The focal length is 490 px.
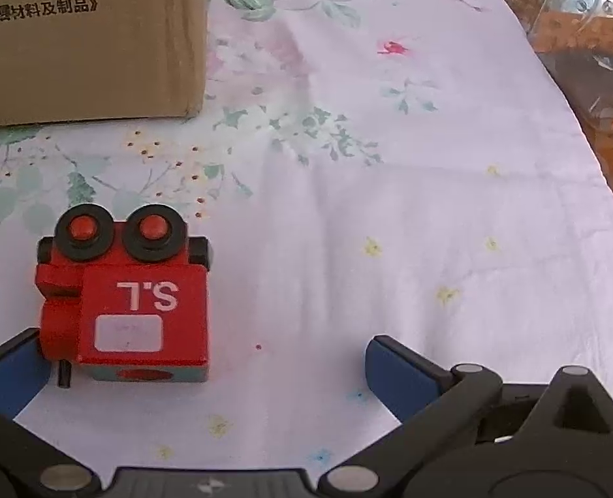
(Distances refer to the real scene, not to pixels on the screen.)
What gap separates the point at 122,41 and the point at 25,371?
11.2 cm

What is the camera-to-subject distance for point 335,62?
22.8cm

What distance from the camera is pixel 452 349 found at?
16.6cm

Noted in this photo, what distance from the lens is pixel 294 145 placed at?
0.645ft

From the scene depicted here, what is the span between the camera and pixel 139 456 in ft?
0.423

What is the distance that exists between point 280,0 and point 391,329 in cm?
19.1

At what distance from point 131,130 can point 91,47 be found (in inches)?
1.74

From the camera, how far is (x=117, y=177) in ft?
0.569

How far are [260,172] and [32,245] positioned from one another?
9.1 centimetres

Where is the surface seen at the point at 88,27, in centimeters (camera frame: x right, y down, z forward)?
(-7.0, -7.5, 13.8)

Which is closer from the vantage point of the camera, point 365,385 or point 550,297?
point 365,385

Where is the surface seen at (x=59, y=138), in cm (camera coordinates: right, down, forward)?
(-10.0, -4.6, 17.7)

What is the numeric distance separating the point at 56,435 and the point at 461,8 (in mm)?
322

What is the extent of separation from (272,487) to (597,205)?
23.0 cm

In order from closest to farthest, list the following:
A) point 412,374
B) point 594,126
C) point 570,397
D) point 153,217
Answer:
point 570,397
point 412,374
point 153,217
point 594,126

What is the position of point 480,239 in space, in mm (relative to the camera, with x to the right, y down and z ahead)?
(72, -3, 192)

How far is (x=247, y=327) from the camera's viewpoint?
0.156m

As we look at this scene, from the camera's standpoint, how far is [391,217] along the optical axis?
0.188 m

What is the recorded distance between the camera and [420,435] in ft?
0.235

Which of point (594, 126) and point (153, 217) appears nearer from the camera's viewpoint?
point (153, 217)

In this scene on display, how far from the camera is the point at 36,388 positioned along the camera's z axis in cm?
11.2

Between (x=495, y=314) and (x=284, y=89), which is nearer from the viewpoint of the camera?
(x=495, y=314)

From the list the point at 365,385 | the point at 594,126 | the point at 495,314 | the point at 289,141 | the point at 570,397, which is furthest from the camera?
the point at 594,126
